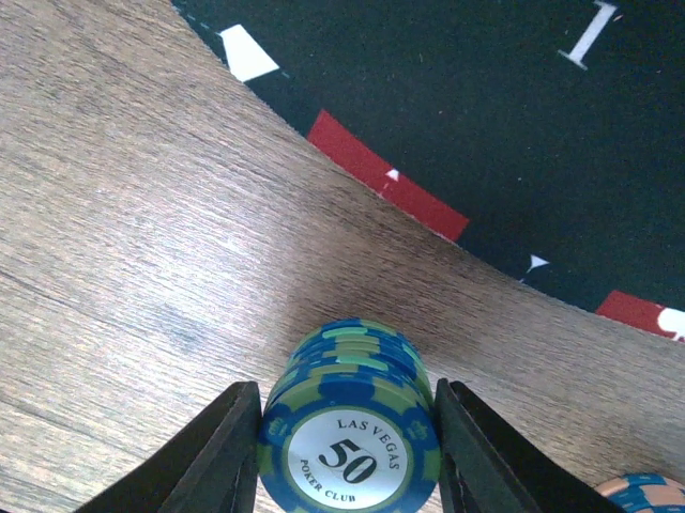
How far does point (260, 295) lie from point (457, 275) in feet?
0.172

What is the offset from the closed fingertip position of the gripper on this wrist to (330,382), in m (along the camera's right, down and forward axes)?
(-0.004, -0.009, -0.012)

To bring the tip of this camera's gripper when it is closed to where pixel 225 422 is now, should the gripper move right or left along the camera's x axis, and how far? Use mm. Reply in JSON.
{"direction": "left", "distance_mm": 22}

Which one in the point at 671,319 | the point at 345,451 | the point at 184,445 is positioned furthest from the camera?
the point at 671,319

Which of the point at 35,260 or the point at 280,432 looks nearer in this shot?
the point at 280,432

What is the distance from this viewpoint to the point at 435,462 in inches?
3.34

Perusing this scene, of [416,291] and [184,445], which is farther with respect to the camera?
[416,291]

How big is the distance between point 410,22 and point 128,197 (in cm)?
8.1

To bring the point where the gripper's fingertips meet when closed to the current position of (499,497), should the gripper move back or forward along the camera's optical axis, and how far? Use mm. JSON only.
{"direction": "back", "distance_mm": 34}

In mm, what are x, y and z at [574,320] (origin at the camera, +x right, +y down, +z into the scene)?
(62, 17, 110)

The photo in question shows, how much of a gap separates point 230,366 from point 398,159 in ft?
0.241

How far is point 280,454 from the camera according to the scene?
0.085 m

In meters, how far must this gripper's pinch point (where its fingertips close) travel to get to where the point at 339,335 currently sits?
0.017

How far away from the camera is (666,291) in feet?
0.341

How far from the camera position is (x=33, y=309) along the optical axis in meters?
0.118

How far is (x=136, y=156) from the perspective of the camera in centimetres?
10.5

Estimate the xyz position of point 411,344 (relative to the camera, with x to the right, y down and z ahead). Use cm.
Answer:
(1.9, 2.4, 11.2)

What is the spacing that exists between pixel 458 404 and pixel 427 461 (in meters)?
0.015

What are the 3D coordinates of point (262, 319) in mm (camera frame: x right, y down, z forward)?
(-21, 17, 115)

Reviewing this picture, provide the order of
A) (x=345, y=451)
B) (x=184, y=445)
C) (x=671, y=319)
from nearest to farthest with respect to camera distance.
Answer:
(x=184, y=445), (x=345, y=451), (x=671, y=319)

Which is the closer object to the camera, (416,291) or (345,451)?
(345,451)

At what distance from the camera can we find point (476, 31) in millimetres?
92

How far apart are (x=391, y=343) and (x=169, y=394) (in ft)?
0.226

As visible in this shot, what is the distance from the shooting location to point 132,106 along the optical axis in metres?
0.102

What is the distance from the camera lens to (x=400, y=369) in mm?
97

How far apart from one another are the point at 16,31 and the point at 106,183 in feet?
0.130

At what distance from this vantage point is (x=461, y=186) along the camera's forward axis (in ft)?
0.329
